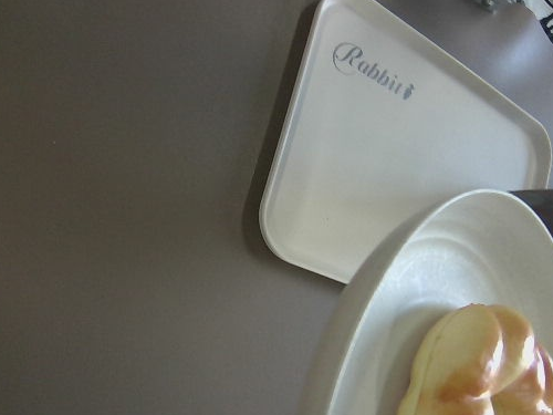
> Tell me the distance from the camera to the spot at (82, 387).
Approximately 11.9 in.
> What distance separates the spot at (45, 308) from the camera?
That's 11.5 in.
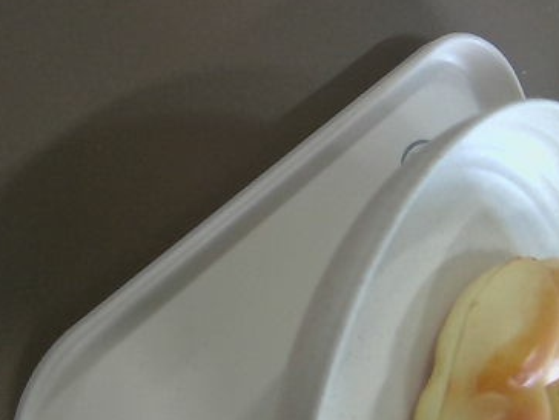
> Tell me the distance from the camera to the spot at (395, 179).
Approximately 7.8 in.
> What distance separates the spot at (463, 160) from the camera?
That's 8.5 in.
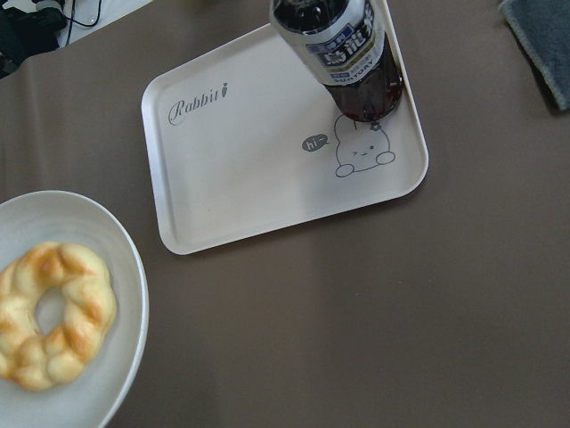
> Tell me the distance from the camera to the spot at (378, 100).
Approximately 14.1 in.
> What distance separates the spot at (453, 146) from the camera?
That's 14.7 in.
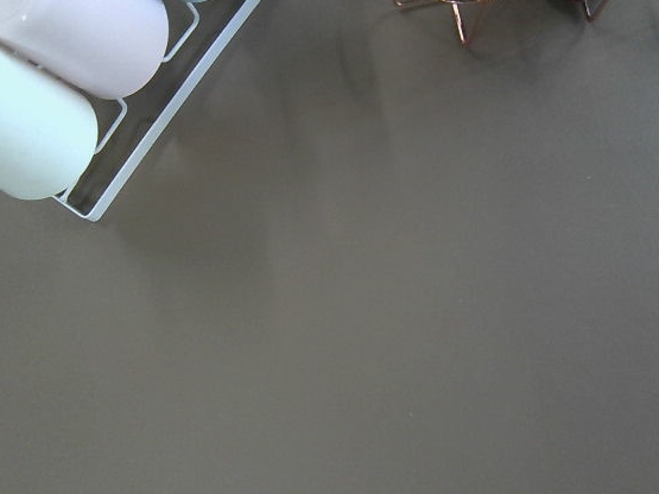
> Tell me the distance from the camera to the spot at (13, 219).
Approximately 15.8 in.
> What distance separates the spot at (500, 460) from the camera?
That's 13.7 in.
